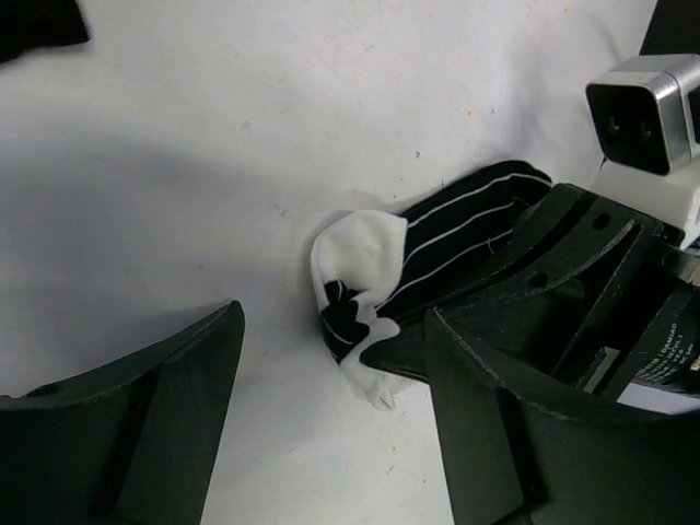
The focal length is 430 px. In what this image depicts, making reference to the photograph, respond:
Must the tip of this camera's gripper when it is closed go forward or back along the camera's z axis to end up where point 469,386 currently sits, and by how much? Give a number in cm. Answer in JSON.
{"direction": "back", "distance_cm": 5.6}

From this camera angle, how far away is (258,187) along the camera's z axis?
0.15 metres

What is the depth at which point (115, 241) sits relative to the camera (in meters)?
0.12

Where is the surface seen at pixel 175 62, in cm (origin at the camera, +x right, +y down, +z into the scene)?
(-4.9, -5.7, 11.9)

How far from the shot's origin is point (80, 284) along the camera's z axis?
0.12 m

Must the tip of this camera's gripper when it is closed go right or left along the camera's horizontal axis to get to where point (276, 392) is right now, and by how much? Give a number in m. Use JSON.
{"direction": "left", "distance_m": 0.024}

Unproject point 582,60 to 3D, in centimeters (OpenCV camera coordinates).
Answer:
(15.7, -13.8, 28.5)

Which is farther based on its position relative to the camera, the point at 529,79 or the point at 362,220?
the point at 529,79

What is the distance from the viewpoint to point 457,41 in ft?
0.64

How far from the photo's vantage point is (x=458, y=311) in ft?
0.59

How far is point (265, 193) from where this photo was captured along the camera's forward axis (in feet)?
0.49

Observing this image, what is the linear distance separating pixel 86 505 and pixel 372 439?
0.594 feet

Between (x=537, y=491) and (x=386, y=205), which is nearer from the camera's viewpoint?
(x=537, y=491)

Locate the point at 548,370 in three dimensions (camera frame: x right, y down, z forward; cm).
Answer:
(8.5, 4.5, 18.1)

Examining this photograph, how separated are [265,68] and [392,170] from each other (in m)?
0.07

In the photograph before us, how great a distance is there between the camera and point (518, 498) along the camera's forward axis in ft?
0.22

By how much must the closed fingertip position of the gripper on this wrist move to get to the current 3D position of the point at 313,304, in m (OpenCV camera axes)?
(-0.009, -0.001, 0.028)

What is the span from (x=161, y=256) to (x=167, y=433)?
58 mm

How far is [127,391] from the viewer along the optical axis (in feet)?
0.25

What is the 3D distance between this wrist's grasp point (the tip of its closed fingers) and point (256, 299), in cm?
3.0

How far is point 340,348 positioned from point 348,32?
0.402 feet

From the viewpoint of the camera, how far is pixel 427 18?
180 millimetres

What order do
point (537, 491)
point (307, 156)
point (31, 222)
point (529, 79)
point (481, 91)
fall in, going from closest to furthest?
point (537, 491)
point (31, 222)
point (307, 156)
point (481, 91)
point (529, 79)

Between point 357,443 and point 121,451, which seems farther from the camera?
point 357,443

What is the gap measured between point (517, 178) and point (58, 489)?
24.6 centimetres

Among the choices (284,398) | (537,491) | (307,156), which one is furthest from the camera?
(284,398)

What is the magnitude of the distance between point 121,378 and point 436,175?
16.9 centimetres
